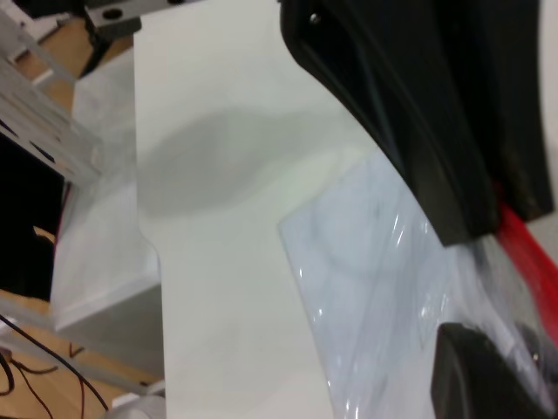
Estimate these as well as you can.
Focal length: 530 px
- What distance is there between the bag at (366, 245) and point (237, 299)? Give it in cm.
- 11.2 centimetres.
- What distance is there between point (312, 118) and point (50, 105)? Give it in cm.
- 98.4 centimetres.
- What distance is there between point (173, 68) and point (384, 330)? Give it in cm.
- 41.5 centimetres.
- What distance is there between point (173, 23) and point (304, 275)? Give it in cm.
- 42.1 centimetres.
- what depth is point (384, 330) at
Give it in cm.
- 33.6 centimetres.
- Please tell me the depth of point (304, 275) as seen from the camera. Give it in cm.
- 39.0 centimetres.
